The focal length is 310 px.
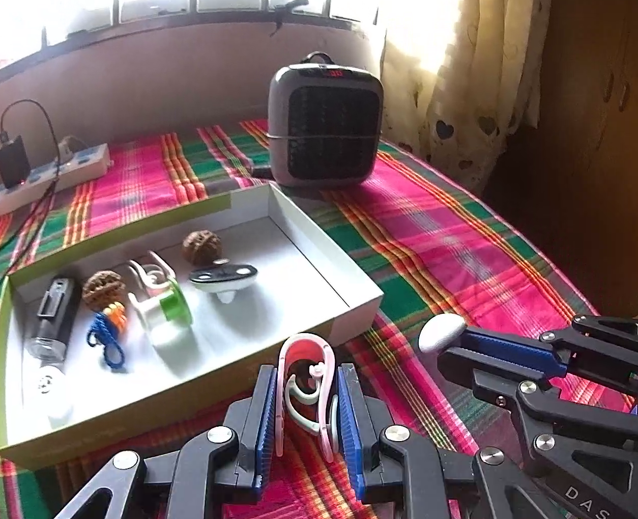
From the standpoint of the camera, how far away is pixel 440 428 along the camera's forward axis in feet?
0.500

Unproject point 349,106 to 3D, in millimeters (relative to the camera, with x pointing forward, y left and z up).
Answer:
(280, -30, 149)

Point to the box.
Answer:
(347,299)

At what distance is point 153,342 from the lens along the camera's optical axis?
0.171 meters

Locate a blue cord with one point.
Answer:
(109, 344)

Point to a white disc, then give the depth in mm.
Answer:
[47,383], 115 mm

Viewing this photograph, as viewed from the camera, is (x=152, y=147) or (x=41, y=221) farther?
(x=152, y=147)

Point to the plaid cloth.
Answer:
[449, 243]

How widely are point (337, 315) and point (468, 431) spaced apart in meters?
0.109

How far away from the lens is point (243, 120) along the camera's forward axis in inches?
20.61

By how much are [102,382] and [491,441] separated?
0.239 m

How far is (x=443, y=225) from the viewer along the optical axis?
318 millimetres

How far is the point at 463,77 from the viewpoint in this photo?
591 millimetres

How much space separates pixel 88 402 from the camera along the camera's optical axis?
0.132 metres

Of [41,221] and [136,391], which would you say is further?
[41,221]

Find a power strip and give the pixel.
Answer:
(41, 182)

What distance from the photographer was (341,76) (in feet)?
0.866

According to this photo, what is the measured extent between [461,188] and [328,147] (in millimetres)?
220

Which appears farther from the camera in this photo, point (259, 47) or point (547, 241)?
point (547, 241)

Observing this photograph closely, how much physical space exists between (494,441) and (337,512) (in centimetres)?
10.5

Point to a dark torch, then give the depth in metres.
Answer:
[52,315], 0.146 metres

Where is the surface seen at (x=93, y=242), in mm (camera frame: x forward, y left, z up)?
(191, 168, 18)

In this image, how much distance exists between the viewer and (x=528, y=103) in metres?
0.726
